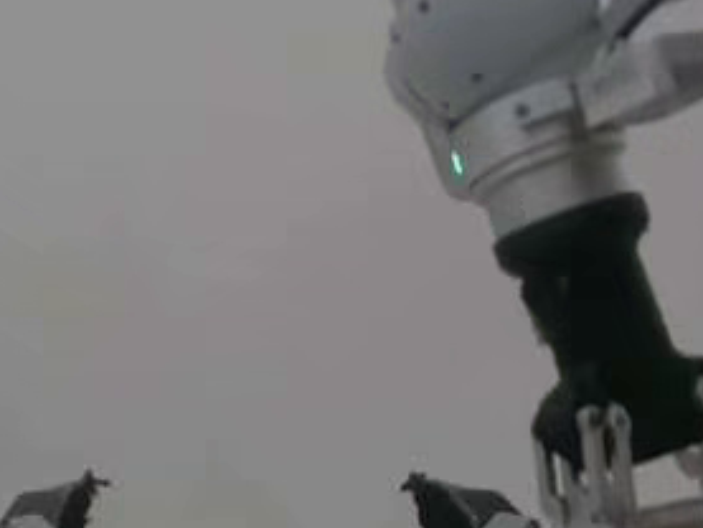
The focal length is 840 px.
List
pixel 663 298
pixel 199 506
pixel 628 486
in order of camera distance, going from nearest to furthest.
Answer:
pixel 628 486 → pixel 199 506 → pixel 663 298

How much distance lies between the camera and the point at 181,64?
30.58 inches

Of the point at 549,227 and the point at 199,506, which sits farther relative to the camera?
the point at 199,506

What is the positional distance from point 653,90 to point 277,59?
0.533 m

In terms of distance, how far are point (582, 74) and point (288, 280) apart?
17.31 inches

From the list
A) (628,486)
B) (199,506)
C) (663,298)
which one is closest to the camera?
(628,486)

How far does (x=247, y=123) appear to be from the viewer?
787mm

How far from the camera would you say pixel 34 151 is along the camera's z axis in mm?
711

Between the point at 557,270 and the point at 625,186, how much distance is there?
46 millimetres

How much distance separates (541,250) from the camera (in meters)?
0.364

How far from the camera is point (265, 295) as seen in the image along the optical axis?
755mm

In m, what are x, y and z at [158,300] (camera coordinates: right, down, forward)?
(-0.171, 0.032, 0.720)

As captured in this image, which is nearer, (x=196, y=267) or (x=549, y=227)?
(x=549, y=227)

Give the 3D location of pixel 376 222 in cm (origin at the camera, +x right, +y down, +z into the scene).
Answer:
(2.0, -3.9, 80.9)

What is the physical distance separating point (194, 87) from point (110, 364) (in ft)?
0.887

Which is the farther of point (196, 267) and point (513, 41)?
point (196, 267)

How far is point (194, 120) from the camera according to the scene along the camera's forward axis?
0.769 meters

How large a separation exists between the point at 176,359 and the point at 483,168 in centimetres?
41.8

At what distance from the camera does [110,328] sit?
70.0 centimetres

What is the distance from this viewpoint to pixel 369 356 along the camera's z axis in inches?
30.51

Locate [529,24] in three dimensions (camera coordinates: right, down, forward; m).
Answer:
(0.071, -0.098, 0.365)

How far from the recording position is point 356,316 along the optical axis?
780 millimetres

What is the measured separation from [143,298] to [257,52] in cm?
26.5
